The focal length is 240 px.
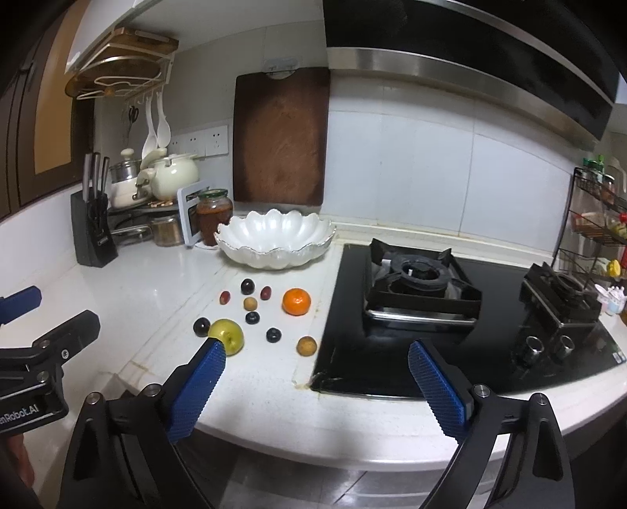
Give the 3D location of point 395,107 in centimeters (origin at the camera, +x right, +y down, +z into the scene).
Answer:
(20.2, -41.4, 49.3)

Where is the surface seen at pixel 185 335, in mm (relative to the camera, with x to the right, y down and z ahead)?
(-199, 100, 320)

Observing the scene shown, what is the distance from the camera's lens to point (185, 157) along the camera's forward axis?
55.4cm

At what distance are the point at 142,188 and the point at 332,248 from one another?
609 millimetres

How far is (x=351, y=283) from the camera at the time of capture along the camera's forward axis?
1.521 ft

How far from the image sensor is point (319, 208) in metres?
0.667

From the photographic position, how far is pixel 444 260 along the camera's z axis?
465mm

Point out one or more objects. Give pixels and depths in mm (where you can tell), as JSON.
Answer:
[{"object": "black gas stove", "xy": [451, 297]}, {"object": "green apple", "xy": [227, 335], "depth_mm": 280}, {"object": "spice rack", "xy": [598, 220]}, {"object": "empty white scalloped bowl", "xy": [274, 239], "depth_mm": 636}]

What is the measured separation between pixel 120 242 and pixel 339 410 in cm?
87.9

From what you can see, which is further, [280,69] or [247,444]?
[280,69]

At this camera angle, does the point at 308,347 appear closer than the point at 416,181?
Yes

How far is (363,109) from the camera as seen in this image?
0.513 m

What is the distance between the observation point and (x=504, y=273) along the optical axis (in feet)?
1.691

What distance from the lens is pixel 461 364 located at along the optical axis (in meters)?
0.273

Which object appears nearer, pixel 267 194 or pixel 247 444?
pixel 247 444

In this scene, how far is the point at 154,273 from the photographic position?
47.6cm

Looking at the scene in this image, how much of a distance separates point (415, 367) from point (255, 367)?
0.765ft

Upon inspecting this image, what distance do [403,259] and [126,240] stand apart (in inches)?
34.87
